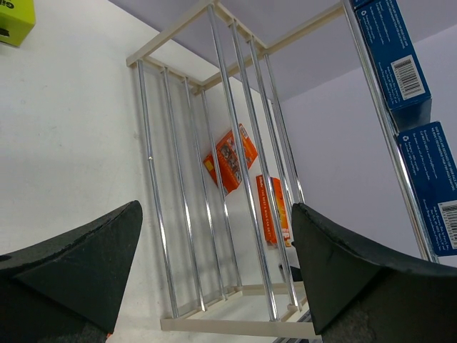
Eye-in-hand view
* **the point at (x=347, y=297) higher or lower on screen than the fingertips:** lower
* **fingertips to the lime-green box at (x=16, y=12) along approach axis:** 9.9 in
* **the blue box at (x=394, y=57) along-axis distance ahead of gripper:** 6.6 in
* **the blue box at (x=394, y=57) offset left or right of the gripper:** 6.2 in right
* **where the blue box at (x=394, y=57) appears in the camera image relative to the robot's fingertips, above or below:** above
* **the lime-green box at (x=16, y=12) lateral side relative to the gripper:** left
